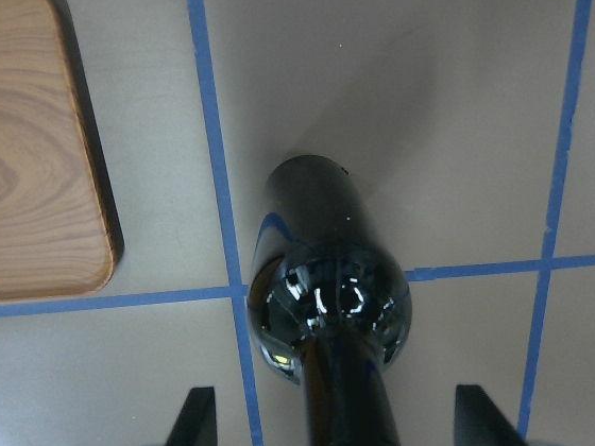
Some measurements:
the spot at pixel (128, 66) depth (from camera) - 317 millimeters
the spot at pixel (88, 442) z distance from camera - 437 millimeters
the spot at pixel (234, 125) vs the spot at pixel (325, 361) farther - the spot at pixel (234, 125)
camera depth of the spot at pixel (111, 139) - 334 millimeters
depth to the spot at pixel (477, 216) - 366 millimeters
camera-to-spot at pixel (281, 89) distance - 326 millimeters
distance between the spot at pixel (325, 361) and the spot at pixel (128, 66) - 241 millimeters
